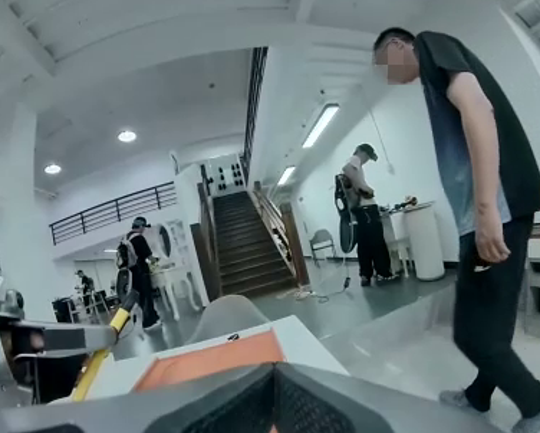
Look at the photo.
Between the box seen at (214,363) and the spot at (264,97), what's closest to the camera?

the box seen at (214,363)

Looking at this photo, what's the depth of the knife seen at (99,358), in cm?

about 16.3 centimetres

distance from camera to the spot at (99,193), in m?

about 6.753 metres

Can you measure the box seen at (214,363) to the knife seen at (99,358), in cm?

about 19.1 centimetres

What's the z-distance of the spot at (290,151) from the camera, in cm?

about 484.6 centimetres

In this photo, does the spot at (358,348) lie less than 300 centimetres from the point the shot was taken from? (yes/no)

yes

